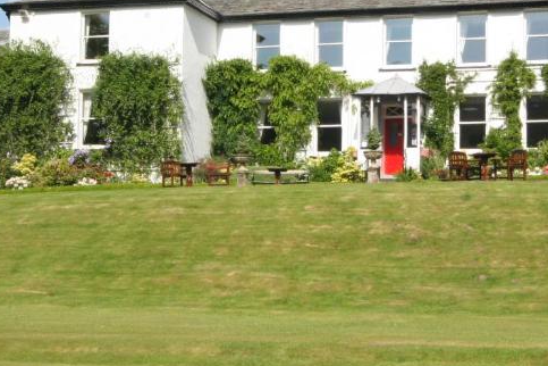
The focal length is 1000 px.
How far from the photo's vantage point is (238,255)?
23.5 m

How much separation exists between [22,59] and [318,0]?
11636 mm

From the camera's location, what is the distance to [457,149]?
37.7 metres

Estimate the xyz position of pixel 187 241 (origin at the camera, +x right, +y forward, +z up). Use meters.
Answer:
(-2.10, 24.86, -1.43)

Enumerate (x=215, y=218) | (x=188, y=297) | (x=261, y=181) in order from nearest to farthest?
(x=188, y=297) → (x=215, y=218) → (x=261, y=181)

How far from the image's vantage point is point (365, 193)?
2782 cm

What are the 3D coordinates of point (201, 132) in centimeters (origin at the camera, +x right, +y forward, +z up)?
(-283, 3984, 198)

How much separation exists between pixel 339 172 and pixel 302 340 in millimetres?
21749

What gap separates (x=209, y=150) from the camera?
133ft

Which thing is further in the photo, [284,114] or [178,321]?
[284,114]

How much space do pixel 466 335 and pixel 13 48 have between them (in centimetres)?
2958

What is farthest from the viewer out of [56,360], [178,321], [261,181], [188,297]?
[261,181]

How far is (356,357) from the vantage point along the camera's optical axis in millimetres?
12723

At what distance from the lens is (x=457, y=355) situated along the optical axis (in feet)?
40.7

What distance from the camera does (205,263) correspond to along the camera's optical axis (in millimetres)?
23216

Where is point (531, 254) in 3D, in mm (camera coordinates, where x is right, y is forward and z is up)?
(5687, 21748, -1568)

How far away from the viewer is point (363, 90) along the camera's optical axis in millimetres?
37483

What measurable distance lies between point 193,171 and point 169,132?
71.7 inches

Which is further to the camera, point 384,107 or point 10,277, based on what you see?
point 384,107

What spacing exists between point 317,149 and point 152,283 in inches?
709

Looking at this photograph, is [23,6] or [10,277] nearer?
[10,277]

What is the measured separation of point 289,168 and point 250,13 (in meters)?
6.61

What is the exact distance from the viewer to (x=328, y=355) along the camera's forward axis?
12.9 m
